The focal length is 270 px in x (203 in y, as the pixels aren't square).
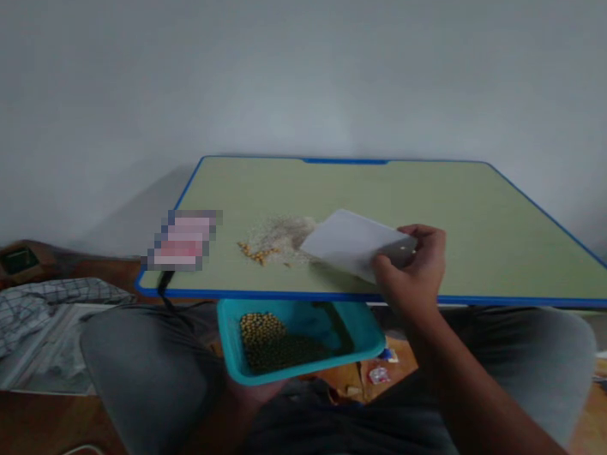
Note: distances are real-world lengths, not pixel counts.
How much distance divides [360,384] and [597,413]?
64.3cm

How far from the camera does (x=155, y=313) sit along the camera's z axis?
0.45 metres

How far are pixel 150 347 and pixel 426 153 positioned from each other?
0.68 m

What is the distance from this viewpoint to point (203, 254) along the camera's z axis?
0.36 m

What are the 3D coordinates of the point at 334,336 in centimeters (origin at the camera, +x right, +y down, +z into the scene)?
(4.6, 21.7, 38.9)

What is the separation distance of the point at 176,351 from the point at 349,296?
11.66 inches

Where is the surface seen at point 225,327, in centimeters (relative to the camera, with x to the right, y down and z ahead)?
(-9.5, 16.3, 30.8)

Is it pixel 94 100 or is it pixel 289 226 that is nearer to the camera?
pixel 289 226

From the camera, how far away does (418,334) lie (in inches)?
10.94

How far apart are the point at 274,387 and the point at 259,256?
245 mm

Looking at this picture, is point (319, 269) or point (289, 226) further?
point (289, 226)

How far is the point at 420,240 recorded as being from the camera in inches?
12.62

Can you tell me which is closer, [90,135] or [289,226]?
[289,226]

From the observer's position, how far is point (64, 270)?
101.5 cm

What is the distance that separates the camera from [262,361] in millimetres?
348

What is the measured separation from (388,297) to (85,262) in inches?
54.47

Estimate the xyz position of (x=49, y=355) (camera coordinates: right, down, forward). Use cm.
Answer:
(-74.6, 50.2, 68.8)

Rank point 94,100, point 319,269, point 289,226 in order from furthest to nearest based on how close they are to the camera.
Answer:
point 94,100 → point 289,226 → point 319,269

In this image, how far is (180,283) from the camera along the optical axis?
12.71 inches

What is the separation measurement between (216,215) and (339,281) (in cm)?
23.4

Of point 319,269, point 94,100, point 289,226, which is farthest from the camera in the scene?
point 94,100

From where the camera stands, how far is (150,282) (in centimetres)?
31.6

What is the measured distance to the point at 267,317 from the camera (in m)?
0.40
